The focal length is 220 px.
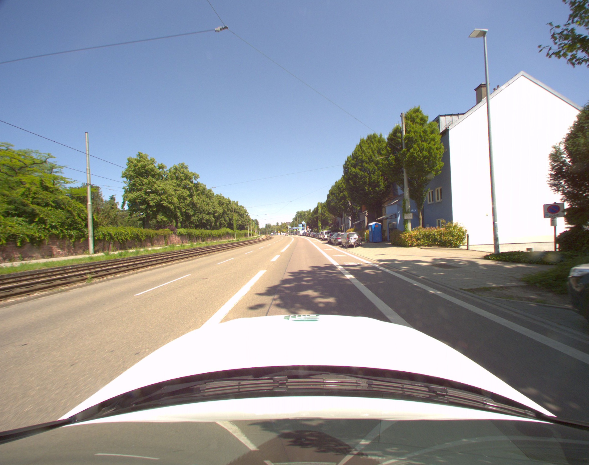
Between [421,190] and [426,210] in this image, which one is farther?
[426,210]

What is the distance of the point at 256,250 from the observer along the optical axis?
21370 millimetres

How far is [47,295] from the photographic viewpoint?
6538 millimetres

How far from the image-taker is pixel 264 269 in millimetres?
9223

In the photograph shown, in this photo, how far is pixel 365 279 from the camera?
23.0ft

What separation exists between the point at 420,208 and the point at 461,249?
14.1 ft

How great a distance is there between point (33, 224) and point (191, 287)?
20.1m

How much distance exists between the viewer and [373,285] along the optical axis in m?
6.19

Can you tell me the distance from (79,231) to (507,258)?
31028mm

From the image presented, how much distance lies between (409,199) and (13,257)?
32.2m

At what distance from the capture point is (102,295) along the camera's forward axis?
6252mm

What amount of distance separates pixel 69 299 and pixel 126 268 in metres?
7.75

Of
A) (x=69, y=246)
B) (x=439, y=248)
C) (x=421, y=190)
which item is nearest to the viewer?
(x=439, y=248)

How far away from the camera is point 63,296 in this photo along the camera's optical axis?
641 centimetres

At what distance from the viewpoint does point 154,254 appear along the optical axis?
69.5ft

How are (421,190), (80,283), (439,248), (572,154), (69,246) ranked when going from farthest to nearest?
1. (69,246)
2. (421,190)
3. (439,248)
4. (80,283)
5. (572,154)

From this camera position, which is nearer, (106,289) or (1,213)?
(106,289)

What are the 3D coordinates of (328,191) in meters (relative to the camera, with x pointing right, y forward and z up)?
(6.86, 50.25, 8.99)

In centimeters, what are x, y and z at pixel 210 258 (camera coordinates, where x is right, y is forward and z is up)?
(-652, 1621, -195)

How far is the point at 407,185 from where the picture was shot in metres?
17.6

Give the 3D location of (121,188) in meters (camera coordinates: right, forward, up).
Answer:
(-32.88, 40.91, 7.87)

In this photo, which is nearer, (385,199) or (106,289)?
(106,289)

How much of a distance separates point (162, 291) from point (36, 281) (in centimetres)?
834
